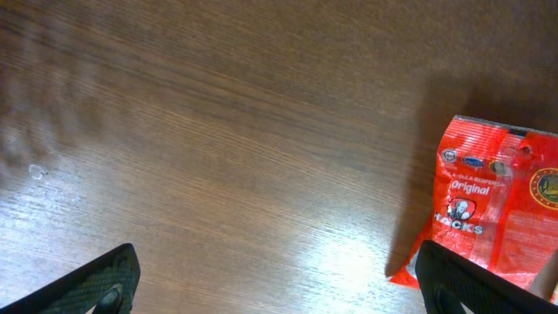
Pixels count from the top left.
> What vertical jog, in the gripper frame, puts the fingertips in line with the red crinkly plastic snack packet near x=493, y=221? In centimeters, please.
down: 5.3
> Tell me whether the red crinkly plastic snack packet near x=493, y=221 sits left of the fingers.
no
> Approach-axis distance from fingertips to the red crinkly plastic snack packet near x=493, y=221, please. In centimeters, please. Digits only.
8.5
